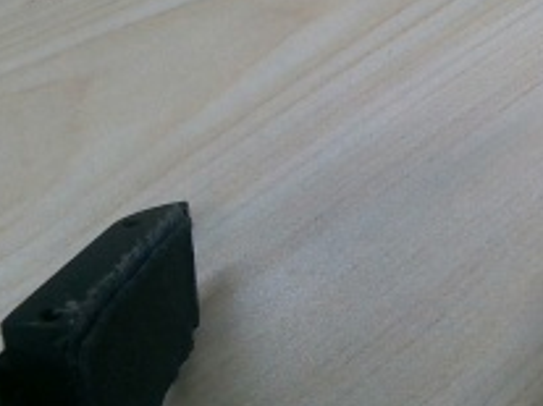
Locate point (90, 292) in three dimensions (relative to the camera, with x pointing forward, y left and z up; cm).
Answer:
(7.0, 2.0, -1.0)

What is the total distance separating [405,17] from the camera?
0.451 ft

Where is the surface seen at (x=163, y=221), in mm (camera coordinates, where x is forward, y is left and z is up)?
(87, 15, -3)

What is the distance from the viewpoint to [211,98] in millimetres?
135

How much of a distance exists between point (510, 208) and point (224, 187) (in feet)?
0.197

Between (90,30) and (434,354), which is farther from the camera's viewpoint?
(90,30)

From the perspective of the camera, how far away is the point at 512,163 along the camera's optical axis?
0.115 m

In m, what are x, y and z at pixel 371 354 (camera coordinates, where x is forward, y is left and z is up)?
(0.103, -0.018, -0.028)

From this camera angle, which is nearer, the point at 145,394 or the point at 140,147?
the point at 145,394

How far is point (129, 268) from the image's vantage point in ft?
0.251

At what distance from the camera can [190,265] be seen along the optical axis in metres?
0.093

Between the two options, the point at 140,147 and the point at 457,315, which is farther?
the point at 140,147

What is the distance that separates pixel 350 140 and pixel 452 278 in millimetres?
38

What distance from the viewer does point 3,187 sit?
0.132m

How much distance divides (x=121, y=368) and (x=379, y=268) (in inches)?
2.16

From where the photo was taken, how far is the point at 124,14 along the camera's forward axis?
150mm

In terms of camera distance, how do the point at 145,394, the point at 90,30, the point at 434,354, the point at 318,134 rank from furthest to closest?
the point at 90,30, the point at 318,134, the point at 434,354, the point at 145,394

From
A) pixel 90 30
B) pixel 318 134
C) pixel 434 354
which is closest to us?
pixel 434 354

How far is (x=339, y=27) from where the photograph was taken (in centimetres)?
13.9

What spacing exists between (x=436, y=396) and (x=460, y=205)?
0.126ft

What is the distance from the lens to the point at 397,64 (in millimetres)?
131

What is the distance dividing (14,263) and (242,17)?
76 millimetres
